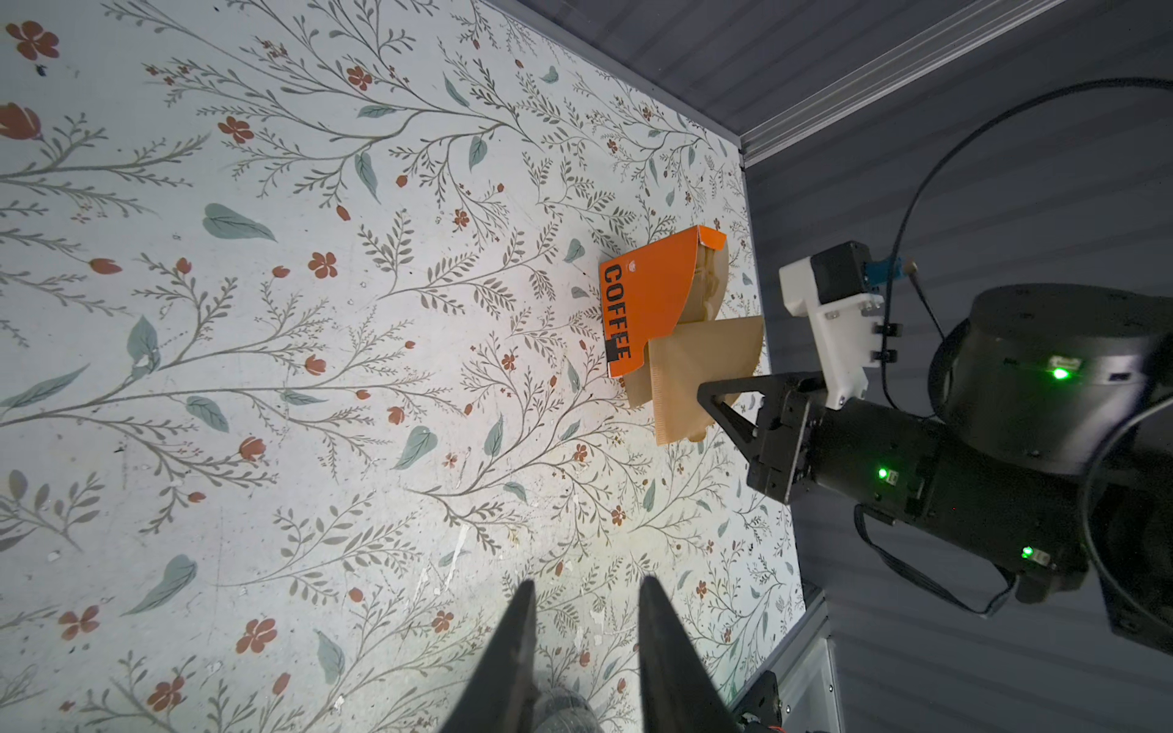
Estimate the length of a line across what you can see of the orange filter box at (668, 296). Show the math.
Physical size ≈ 12.5 cm
Opposite edges: (603, 323), (727, 273)
Apparent size = √((727 − 603)² + (323 − 273)²) = 134 px
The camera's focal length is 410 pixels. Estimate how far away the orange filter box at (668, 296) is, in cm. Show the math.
Distance = focal length × physical size / apparent size = 410 × 12.5 / 134 = 38.2 cm
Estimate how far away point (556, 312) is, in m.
0.385
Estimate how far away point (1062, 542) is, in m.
0.179
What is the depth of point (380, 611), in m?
0.263
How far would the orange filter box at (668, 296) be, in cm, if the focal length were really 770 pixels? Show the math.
Distance = focal length × physical size / apparent size = 770 × 12.5 / 134 = 71.8 cm
